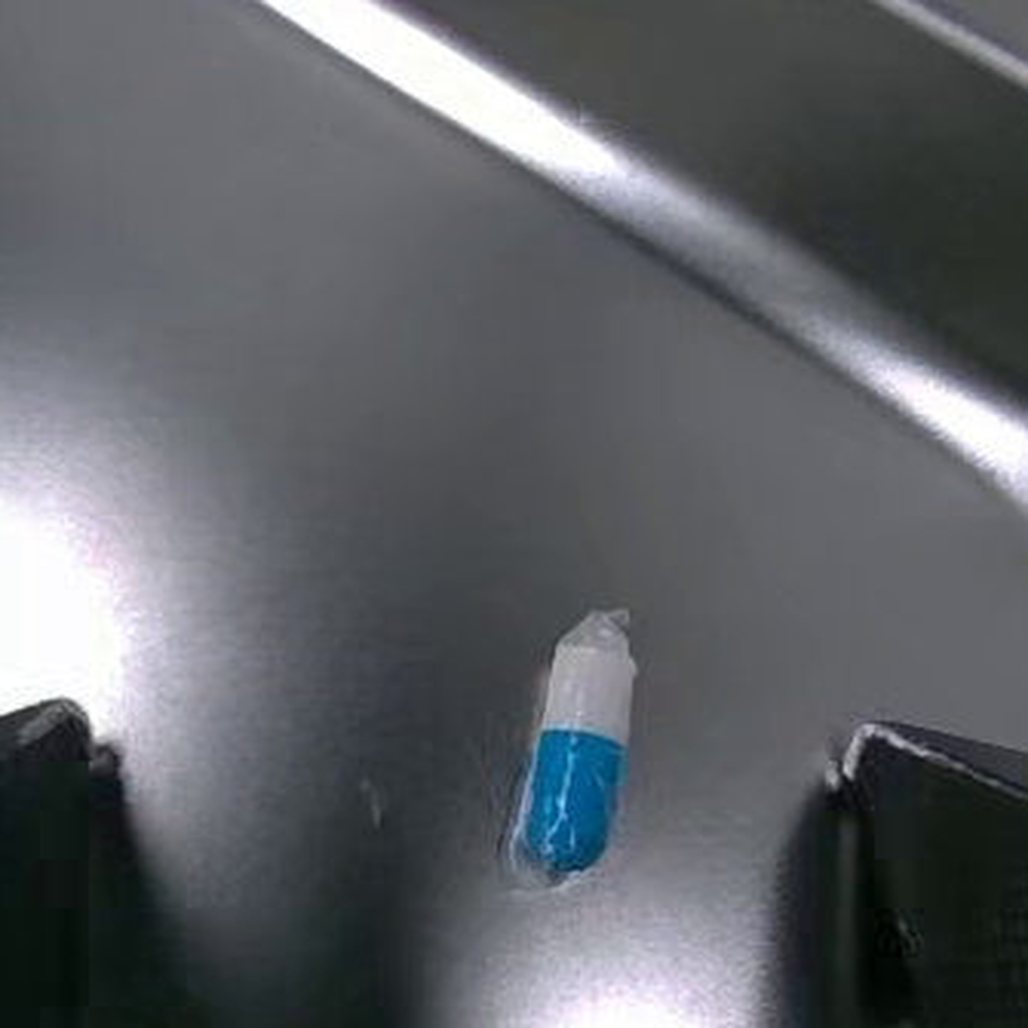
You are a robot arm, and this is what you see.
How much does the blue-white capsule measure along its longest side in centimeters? 2.5cm.
